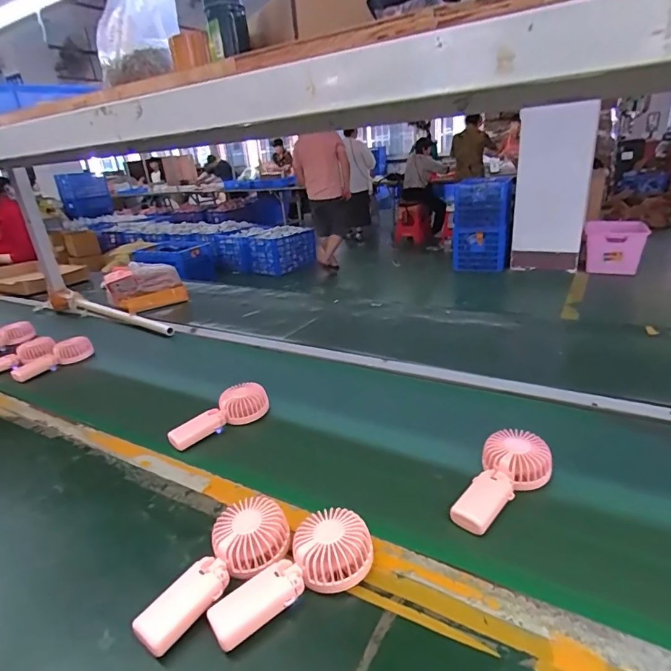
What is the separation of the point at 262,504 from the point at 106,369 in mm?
711

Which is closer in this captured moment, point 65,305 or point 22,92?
point 22,92

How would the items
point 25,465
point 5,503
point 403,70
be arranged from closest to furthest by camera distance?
point 403,70, point 5,503, point 25,465

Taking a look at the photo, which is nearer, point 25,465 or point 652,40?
point 652,40

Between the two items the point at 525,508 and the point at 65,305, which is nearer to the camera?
the point at 525,508

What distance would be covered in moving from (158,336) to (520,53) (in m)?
1.128

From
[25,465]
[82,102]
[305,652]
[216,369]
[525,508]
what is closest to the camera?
[305,652]

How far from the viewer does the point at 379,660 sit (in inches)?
16.05

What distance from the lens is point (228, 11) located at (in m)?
0.460

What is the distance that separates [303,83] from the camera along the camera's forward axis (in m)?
0.361

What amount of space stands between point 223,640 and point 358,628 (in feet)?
0.429

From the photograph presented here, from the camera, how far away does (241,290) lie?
5.047ft

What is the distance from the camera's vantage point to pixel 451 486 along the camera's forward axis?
60.0 cm

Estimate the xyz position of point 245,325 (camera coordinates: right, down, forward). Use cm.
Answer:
(-25.4, -2.7, 124.2)

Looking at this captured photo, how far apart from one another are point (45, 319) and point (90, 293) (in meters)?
0.249

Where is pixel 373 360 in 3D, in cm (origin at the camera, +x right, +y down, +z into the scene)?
(8.3, 5.5, 96.2)

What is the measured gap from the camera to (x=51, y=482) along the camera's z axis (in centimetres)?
66.6

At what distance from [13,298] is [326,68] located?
5.536ft

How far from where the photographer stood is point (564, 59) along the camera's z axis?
279mm

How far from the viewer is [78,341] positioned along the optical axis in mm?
1084

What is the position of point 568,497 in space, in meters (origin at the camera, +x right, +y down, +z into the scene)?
(0.306, 0.213, 0.578)

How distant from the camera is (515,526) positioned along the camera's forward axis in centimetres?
53.8

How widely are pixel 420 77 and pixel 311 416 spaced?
23.95 inches
